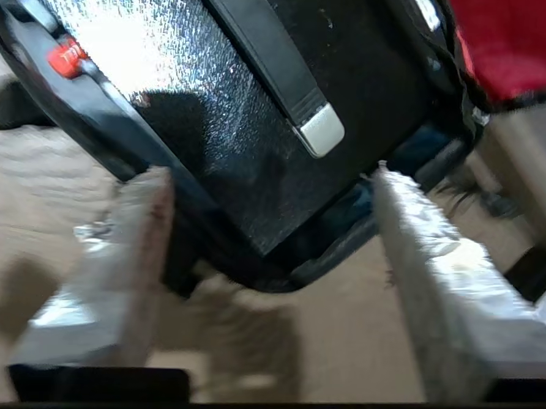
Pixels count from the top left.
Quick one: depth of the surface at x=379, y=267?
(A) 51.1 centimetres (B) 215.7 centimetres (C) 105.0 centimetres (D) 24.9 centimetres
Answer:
(A)
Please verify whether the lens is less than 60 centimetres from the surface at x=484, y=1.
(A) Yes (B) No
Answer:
(A)
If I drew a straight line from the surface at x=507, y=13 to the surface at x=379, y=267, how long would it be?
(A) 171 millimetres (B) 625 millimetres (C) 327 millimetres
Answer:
(C)
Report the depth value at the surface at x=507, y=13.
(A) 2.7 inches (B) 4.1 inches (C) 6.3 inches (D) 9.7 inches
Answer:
(D)
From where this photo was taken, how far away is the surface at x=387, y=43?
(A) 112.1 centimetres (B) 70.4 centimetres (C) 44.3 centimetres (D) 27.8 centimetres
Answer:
(D)
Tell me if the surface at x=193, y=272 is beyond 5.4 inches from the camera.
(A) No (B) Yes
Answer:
(B)
